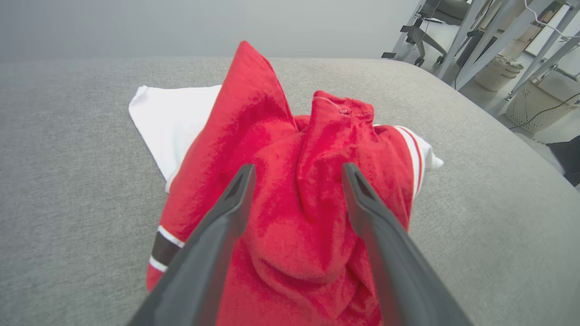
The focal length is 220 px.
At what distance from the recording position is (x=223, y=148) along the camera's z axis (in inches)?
5.44

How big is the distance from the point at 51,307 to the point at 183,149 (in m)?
0.12

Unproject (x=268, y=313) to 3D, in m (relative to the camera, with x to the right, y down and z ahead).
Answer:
(-0.011, 0.082, 0.112)

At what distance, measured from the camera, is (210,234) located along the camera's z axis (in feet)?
0.22

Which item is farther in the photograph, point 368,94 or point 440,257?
point 368,94

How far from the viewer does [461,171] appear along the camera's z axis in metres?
0.30

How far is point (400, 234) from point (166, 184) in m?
0.15

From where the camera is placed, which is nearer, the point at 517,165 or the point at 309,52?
the point at 517,165

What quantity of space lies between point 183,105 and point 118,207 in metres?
0.12

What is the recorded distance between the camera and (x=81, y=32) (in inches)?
16.13

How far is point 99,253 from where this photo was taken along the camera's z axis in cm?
12.8

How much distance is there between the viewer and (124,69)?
0.26 m

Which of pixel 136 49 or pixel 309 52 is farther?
pixel 309 52

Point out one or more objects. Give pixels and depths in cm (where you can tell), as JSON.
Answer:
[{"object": "striped sleeve", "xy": [423, 154]}, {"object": "crumpled red soft-fabric jersey garment", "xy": [272, 135], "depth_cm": 16.1}, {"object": "grey fabric-covered table", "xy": [68, 190], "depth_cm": 14.4}, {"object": "white sleeve", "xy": [167, 113], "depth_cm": 21.3}]

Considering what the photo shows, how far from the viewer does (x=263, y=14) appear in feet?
1.72

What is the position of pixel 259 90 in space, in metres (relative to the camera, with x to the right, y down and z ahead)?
(-0.021, -0.045, 0.152)

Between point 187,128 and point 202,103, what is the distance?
4.4 centimetres

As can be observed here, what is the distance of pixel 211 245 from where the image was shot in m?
0.07
